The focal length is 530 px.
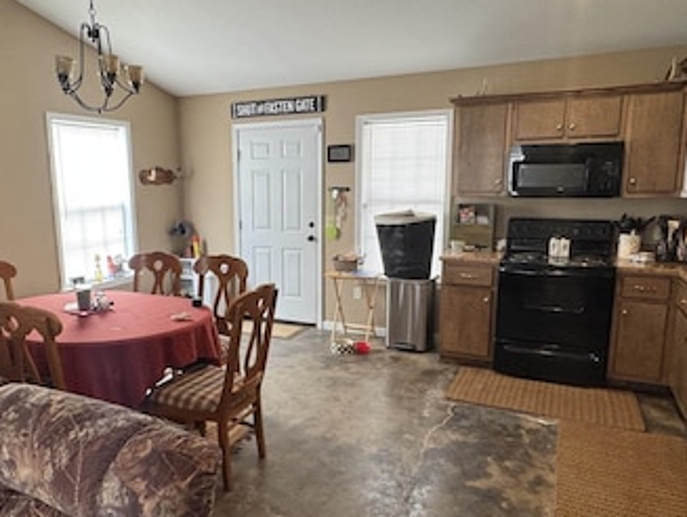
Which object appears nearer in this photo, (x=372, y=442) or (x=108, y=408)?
(x=108, y=408)

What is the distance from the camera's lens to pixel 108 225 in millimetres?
4701

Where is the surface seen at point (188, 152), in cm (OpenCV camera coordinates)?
(-171, -112, 556)

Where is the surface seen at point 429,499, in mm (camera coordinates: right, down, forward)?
(393, 1166, 2558)

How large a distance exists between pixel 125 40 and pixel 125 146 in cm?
95

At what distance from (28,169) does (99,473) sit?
11.6 feet

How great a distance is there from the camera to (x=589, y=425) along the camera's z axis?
3389mm

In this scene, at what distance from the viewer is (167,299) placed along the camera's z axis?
308 centimetres

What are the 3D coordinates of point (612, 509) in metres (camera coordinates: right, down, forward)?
(1.21, 1.17, 2.55)

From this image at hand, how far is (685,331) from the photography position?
3445 mm

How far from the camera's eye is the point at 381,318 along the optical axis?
5.16m

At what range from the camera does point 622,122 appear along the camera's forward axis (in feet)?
13.4

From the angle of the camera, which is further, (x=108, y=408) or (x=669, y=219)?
(x=669, y=219)

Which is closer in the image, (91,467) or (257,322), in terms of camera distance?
(91,467)

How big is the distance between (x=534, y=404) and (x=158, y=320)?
2.55 m

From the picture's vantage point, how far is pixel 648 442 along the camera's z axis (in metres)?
3.21

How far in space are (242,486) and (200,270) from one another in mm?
1407

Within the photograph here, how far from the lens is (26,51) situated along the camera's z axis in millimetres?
3734

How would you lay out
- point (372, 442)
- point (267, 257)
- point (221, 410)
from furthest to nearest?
point (267, 257) → point (372, 442) → point (221, 410)

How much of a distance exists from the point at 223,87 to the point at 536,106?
2.87 meters

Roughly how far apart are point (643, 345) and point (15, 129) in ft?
15.5

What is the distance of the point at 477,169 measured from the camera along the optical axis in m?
4.43

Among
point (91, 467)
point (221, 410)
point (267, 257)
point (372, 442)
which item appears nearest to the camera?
point (91, 467)
